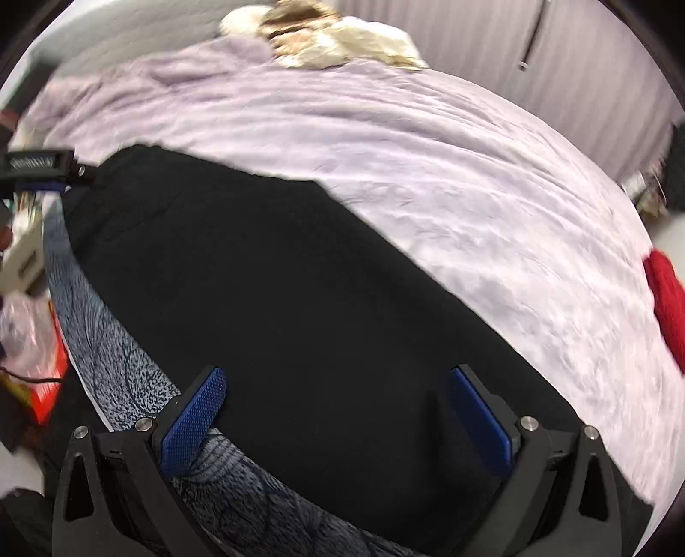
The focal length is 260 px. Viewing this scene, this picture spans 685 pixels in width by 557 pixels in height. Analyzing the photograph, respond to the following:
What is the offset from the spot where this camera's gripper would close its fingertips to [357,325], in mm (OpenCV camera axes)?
(11, -19, 12)

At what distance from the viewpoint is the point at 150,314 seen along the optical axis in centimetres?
13.0

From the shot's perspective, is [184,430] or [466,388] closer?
[184,430]

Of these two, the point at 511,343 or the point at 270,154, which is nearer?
the point at 511,343

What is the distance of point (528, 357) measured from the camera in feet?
0.493

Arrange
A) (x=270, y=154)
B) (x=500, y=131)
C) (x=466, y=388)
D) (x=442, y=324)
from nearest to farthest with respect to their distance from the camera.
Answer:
1. (x=466, y=388)
2. (x=442, y=324)
3. (x=270, y=154)
4. (x=500, y=131)

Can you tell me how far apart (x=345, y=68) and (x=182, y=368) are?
843 mm

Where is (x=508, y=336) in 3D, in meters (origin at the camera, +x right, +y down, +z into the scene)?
(0.125, 0.031, 0.158)

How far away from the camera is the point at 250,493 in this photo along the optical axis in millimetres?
93

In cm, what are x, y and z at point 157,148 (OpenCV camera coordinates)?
(-21.8, -17.7, 23.1)

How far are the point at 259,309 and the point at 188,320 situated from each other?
0.042 metres

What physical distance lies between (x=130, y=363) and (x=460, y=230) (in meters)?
0.270

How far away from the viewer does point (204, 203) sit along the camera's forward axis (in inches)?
7.03

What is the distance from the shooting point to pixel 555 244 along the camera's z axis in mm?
226

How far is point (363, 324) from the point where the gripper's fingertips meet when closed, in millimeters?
27

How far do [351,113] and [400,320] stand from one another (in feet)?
1.146

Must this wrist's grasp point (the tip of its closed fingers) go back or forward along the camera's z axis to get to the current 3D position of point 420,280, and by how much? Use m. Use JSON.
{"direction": "forward", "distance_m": 0.028}

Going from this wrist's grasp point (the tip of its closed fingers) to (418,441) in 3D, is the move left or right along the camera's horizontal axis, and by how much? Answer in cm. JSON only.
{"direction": "right", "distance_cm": 3.9}

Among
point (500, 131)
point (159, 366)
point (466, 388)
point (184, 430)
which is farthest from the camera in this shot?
point (500, 131)

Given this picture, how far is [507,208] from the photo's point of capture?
0.242 meters

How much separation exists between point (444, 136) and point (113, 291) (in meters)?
0.450

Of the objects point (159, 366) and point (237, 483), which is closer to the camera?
point (237, 483)

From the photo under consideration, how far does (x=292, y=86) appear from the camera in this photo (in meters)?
0.385

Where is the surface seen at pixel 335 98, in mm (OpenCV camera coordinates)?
(0, -323, 351)

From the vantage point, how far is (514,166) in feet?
1.045

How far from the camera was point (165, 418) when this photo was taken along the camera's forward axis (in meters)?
0.068

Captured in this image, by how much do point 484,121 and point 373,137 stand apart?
0.431m
